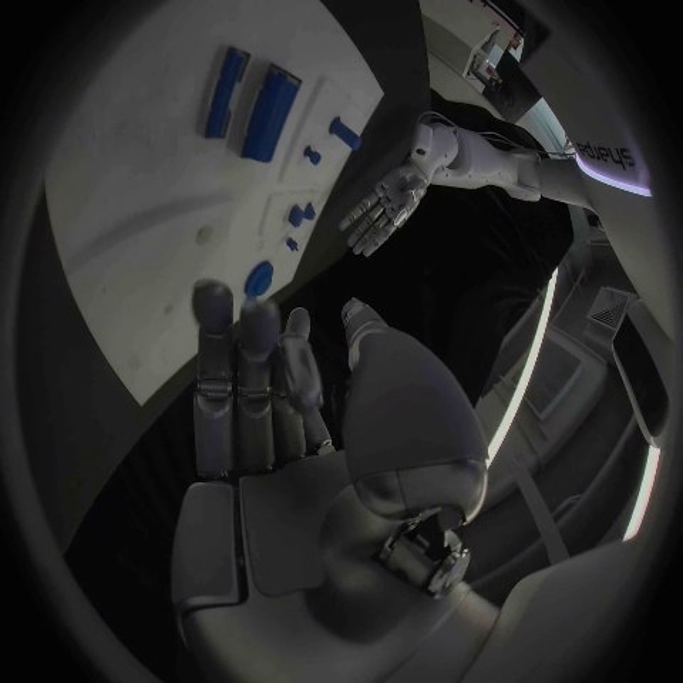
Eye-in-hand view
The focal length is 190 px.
**What's the z-distance of point [295, 268] from the camera?**
About 37.5 cm.

**Not the pixel distance, the real one: how far is point [184, 239] from point [281, 189]?**
About 11.6 cm.

**Is point [249, 275] nearer to the point the photo was taken from than point [281, 189]?**
No.

**For this image, determine the depth of point [207, 259].**
About 15.2 cm.

**What is the depth value of point [306, 246]?**
About 36.1 cm.

**Checking: how far is point [184, 239] from my camera right now?**
About 11.4 cm.

**I need the actual distance from point [207, 259] to point [295, 268], not the on-screen one.**
About 23.3 cm.

